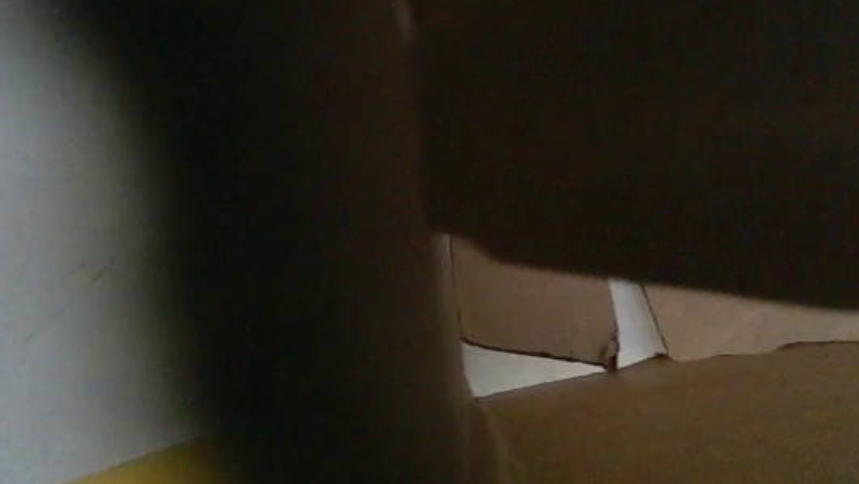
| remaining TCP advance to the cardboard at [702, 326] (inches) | 4 |
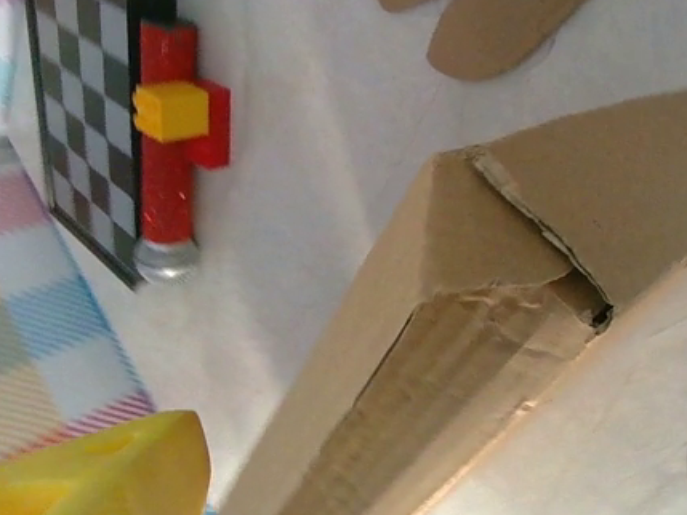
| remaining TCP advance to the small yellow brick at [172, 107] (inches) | 14 |
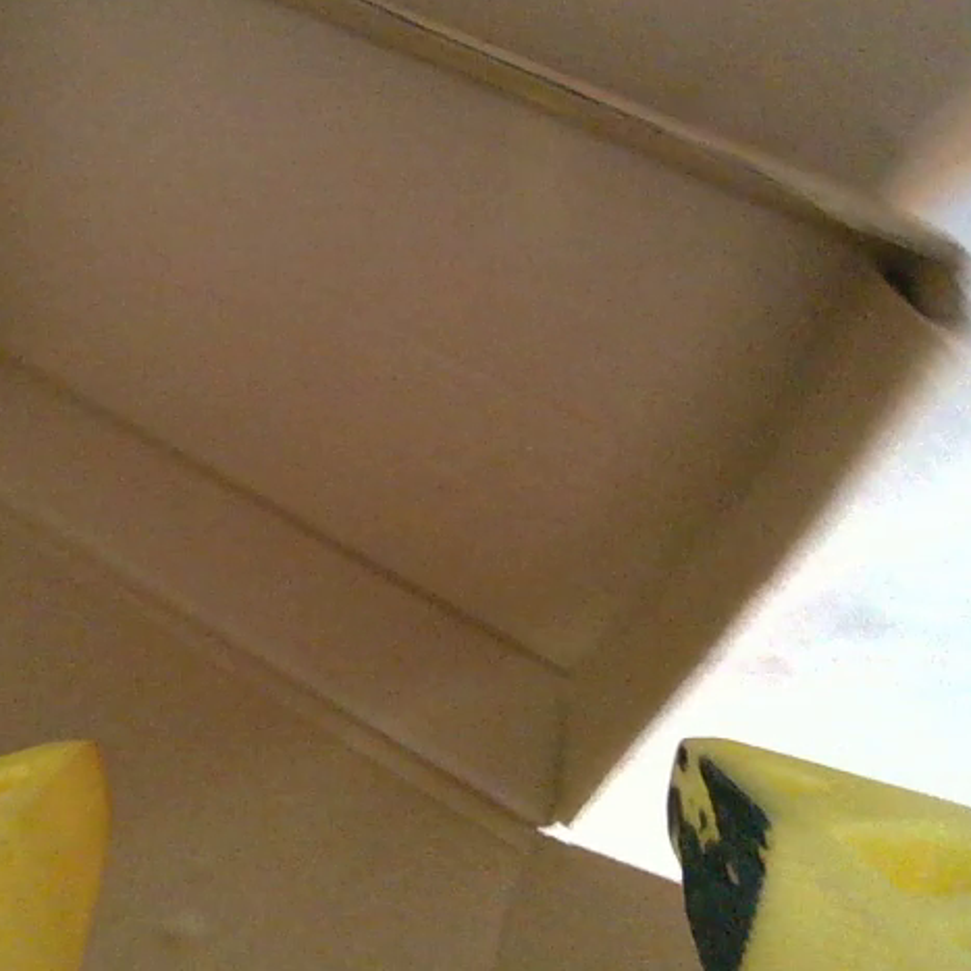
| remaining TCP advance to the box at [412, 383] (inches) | 7 |
